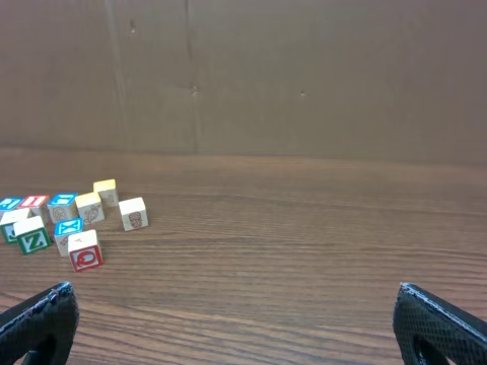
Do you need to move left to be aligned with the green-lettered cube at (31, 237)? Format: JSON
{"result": true}
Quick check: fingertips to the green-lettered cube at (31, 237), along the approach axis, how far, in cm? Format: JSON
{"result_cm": 25.1}
